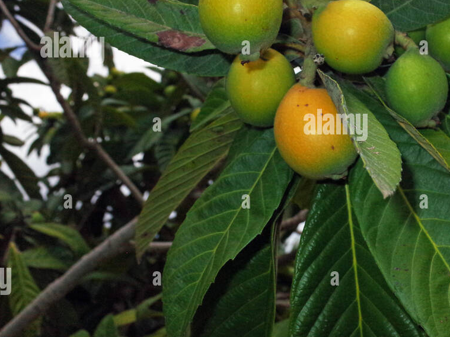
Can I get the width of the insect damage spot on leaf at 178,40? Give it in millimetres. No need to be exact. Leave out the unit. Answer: 8
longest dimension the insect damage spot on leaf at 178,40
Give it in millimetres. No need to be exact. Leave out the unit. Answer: 22
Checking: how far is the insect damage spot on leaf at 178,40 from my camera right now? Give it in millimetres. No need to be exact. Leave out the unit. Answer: 355
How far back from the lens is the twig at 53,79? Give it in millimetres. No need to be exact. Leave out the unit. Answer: 748
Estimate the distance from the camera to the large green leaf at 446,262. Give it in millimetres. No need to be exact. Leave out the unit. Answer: 335
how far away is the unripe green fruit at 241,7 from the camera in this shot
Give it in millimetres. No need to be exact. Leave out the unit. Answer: 309
